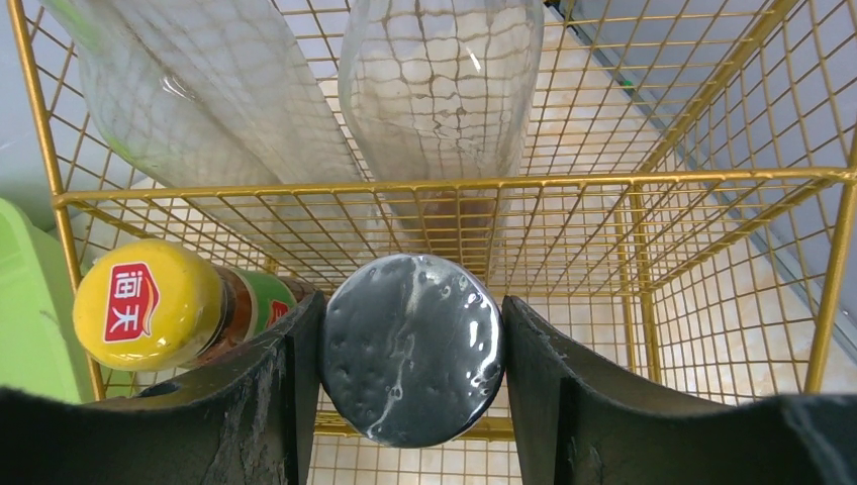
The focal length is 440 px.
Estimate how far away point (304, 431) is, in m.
0.105
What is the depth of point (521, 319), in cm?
11.8
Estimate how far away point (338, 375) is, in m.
0.124
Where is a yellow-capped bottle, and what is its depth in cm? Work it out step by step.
Location: (168, 308)
Edge pixels: (173, 366), (205, 260)
Apparent size = sqrt((205 - 173)^2 + (366 - 260)^2) = 111 px
Real size: about 2.8 cm
Depth = focal length * real size / apparent size = 440 * 2.8 / 111 = 11.1 cm
